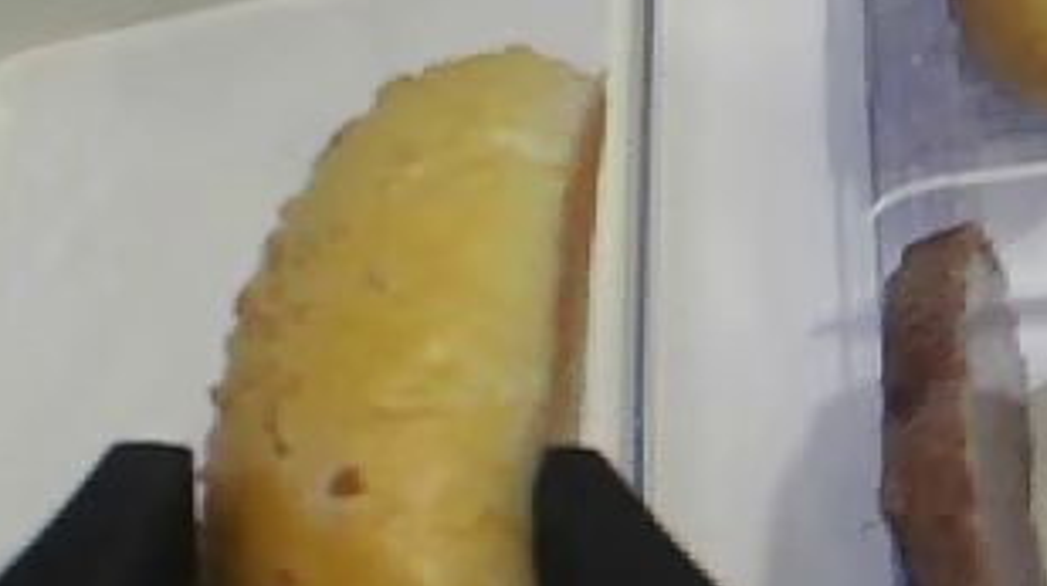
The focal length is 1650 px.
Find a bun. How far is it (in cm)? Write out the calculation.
Pixel: (404, 353)
Opposite edges: (208, 540), (529, 560)
Size in pixels = sqrt((529 - 208)^2 + (560 - 540)^2) = 322 px
True size: about 2.2 cm
Distance = focal length * true size / size in pixels = 1650 * 2.2 / 322 = 11.3 cm
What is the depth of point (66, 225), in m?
0.48
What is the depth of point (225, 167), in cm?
46.3
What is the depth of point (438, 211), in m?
0.12
